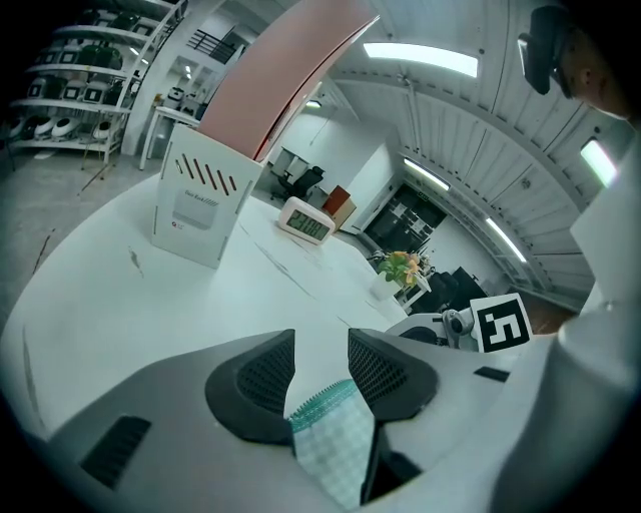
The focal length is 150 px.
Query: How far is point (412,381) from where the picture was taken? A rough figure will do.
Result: Approx. 0.04 metres.
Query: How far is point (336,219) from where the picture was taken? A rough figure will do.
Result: Approx. 3.38 metres.
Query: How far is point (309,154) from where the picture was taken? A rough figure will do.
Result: Approx. 3.41 metres.
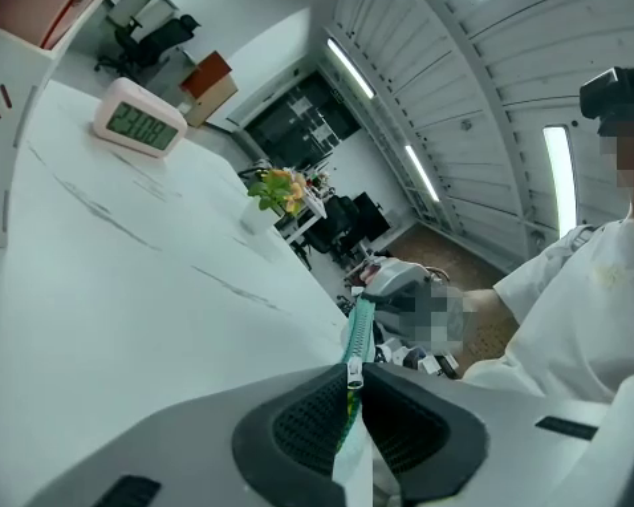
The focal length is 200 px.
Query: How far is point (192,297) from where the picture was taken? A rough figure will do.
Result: Approx. 0.20 metres.
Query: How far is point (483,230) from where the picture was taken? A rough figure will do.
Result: Approx. 2.83 metres.
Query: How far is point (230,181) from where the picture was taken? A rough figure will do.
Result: Approx. 0.51 metres.
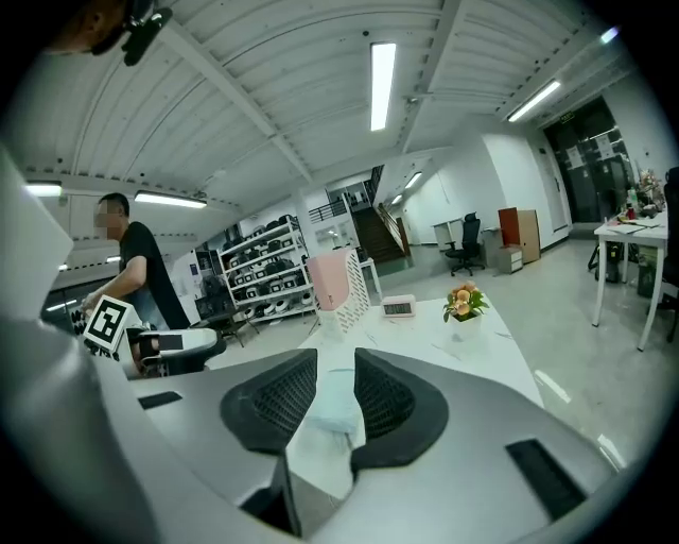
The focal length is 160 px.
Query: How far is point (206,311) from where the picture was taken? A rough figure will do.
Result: Approx. 3.66 metres.
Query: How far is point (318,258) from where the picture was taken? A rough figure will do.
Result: Approx. 0.54 metres.
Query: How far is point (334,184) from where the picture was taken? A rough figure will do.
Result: Approx. 4.22 metres.
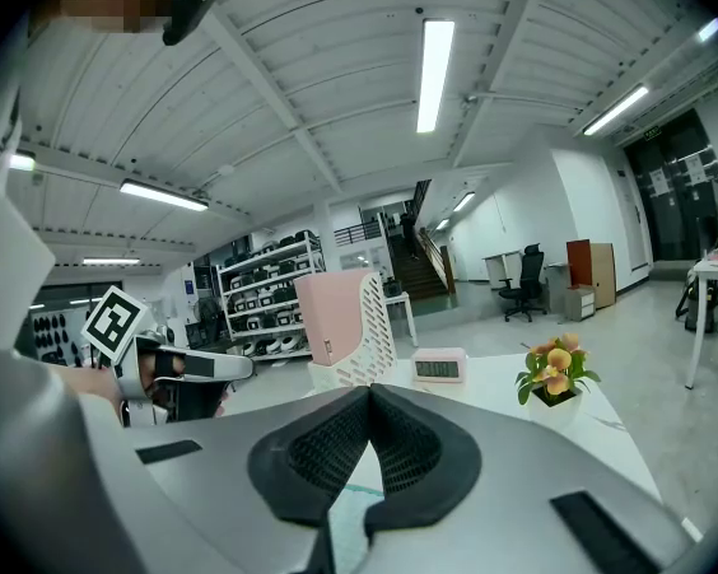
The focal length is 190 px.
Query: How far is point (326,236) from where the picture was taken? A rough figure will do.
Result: Approx. 3.27 metres.
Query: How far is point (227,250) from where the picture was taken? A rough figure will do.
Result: Approx. 4.27 metres.
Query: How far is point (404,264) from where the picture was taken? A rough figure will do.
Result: Approx. 4.42 metres.
